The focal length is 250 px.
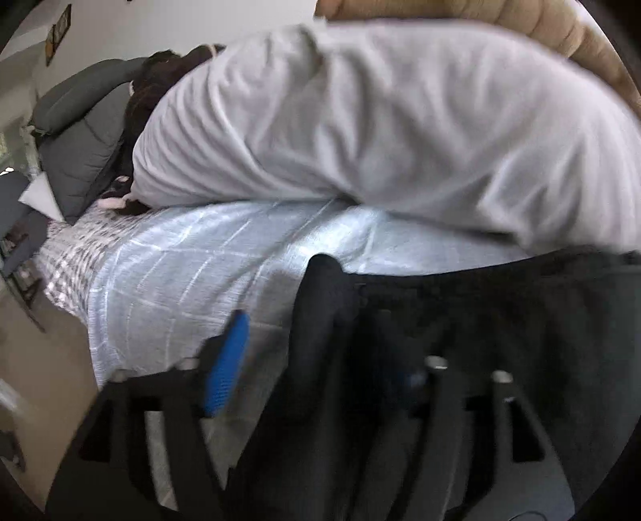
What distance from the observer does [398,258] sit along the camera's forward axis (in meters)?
0.182

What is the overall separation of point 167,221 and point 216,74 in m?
0.187

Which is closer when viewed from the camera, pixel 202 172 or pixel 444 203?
pixel 444 203

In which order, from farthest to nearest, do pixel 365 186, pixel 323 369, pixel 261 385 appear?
pixel 365 186, pixel 261 385, pixel 323 369

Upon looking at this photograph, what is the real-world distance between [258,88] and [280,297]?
0.197m

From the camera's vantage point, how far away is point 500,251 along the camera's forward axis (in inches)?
6.45

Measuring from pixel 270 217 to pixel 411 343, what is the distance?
19.4cm

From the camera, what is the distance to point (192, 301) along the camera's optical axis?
19.1cm

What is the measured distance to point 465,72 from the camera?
0.121m

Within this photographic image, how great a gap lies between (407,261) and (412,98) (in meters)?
0.128

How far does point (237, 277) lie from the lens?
0.193 metres

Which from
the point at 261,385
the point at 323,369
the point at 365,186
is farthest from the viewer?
the point at 365,186

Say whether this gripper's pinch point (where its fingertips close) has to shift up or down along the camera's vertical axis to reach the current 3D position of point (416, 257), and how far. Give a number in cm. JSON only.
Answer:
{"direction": "up", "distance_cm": 3.5}

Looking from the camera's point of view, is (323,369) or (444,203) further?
(444,203)

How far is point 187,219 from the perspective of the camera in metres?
0.263

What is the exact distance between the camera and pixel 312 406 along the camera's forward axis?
0.079 m

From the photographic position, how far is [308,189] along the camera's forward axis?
0.224 m

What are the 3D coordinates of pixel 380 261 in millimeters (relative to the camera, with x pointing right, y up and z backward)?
(51, -3, -182)

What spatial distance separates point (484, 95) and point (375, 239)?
154 millimetres

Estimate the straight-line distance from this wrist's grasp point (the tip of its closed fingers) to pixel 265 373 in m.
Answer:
0.048

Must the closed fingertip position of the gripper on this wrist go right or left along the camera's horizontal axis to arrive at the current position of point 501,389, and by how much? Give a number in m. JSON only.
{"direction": "right", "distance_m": 0.059}

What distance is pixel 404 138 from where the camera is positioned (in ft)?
0.539

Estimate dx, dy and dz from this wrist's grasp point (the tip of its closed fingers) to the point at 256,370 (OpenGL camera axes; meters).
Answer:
(-0.036, -0.037, -0.011)

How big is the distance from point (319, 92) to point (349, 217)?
0.115m

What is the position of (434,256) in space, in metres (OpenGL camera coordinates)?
(0.094, 0.001, -0.176)

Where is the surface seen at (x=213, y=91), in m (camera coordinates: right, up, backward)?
(-0.107, 0.177, -0.204)

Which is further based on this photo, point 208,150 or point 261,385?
point 208,150
